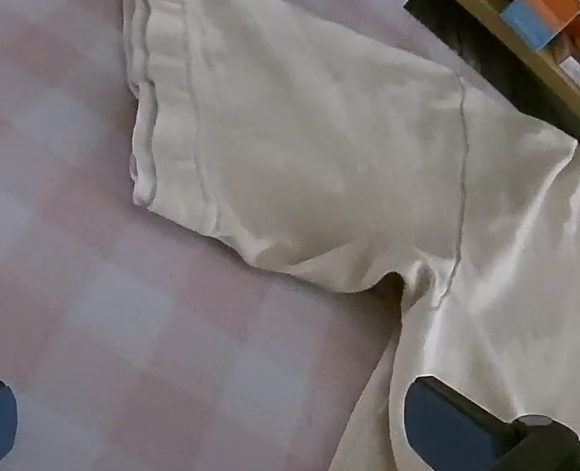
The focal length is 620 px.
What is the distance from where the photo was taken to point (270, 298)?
211 millimetres

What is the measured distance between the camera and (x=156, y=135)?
20.5 cm

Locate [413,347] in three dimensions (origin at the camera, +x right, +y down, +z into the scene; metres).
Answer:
(0.043, 0.038, 0.209)

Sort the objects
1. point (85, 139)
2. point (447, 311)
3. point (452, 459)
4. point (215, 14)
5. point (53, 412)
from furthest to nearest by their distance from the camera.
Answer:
1. point (215, 14)
2. point (447, 311)
3. point (85, 139)
4. point (53, 412)
5. point (452, 459)

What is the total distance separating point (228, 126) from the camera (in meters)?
0.25

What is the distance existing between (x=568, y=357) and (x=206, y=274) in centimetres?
20.8

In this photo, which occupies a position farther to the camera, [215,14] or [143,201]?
[215,14]

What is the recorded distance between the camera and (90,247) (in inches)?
7.14

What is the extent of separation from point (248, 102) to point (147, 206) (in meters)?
0.09

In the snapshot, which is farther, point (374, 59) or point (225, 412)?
point (374, 59)

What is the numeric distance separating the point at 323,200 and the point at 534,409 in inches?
5.29

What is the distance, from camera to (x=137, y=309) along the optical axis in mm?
180

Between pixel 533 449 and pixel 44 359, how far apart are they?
0.12 m

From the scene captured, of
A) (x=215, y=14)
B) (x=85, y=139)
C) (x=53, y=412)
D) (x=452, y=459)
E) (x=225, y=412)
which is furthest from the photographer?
(x=215, y=14)

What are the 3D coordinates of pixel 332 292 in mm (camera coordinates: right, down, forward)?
(16, 21, 229)

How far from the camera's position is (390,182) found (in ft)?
0.94

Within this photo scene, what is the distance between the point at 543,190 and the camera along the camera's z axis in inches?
14.15

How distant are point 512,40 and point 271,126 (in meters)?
0.27

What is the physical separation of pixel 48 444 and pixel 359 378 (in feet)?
0.36

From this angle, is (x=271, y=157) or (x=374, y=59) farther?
(x=374, y=59)

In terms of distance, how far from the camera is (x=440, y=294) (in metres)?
0.22

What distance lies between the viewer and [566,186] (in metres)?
0.40

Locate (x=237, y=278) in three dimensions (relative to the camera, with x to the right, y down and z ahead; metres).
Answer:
(-0.018, 0.014, 0.208)
